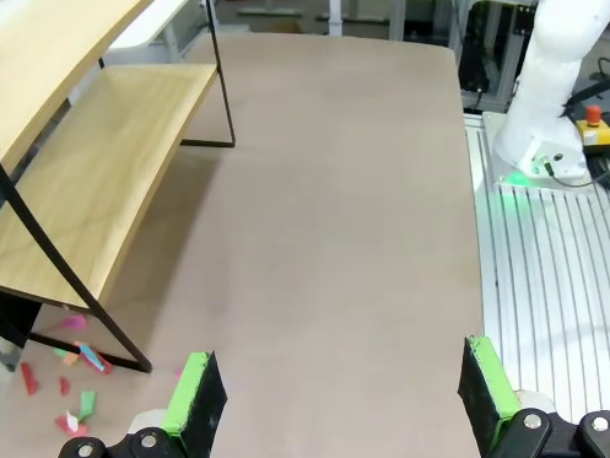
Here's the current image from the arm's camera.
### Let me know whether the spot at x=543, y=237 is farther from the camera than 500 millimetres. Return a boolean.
True

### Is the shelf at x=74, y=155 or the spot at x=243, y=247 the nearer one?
The shelf at x=74, y=155.

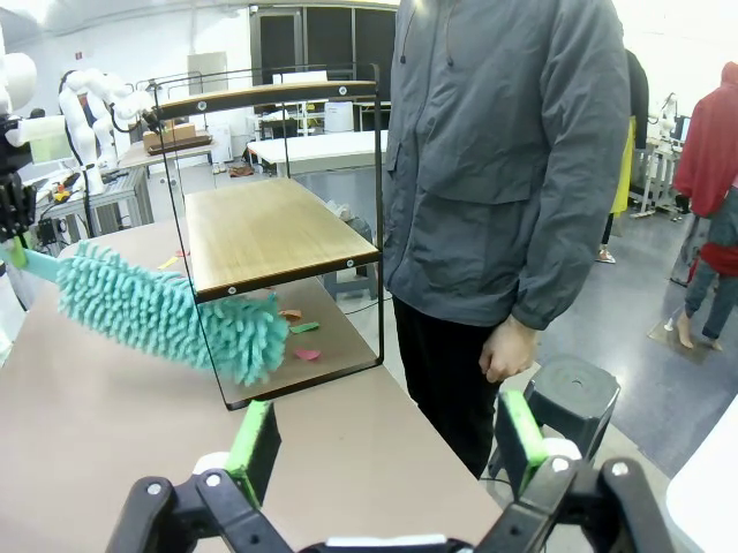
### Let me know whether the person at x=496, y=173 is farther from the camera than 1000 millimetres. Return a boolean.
False

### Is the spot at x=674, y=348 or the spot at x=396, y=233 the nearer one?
The spot at x=396, y=233.

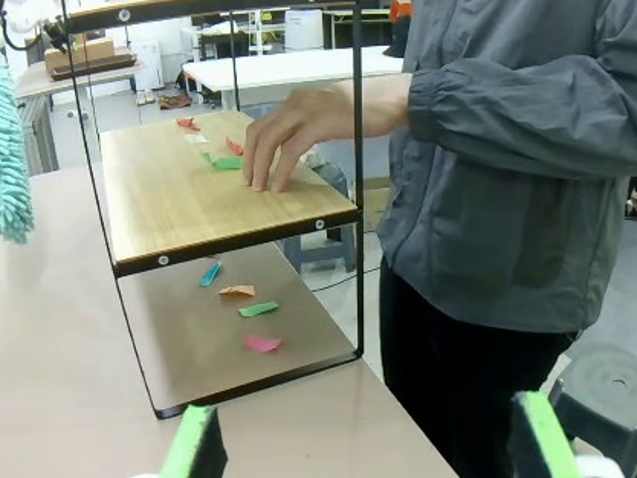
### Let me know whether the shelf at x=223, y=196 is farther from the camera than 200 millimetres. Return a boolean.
True

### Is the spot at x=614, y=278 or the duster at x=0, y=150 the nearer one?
The duster at x=0, y=150.

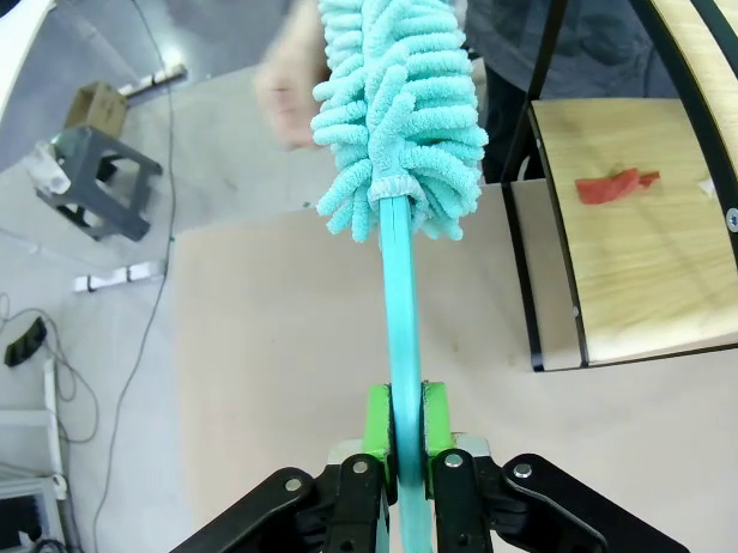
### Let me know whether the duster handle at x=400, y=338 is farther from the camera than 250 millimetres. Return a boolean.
False

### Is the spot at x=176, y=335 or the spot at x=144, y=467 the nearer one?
The spot at x=176, y=335.

